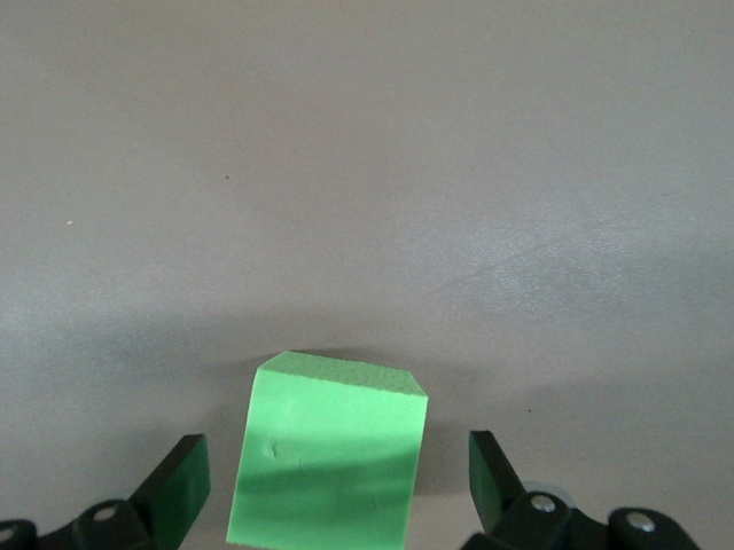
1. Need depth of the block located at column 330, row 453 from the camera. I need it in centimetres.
The block located at column 330, row 453 appears at a camera distance of 14.4 centimetres.
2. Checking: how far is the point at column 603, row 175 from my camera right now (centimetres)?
The distance between the lens and the point at column 603, row 175 is 21.6 centimetres.
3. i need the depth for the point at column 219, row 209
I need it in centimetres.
In this image, the depth of the point at column 219, row 209 is roughly 21.4 centimetres.
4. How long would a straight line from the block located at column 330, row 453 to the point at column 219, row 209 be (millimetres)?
From the block located at column 330, row 453 to the point at column 219, row 209 it is 129 millimetres.
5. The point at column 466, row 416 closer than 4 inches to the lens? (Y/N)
N.
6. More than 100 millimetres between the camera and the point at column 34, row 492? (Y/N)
Y.
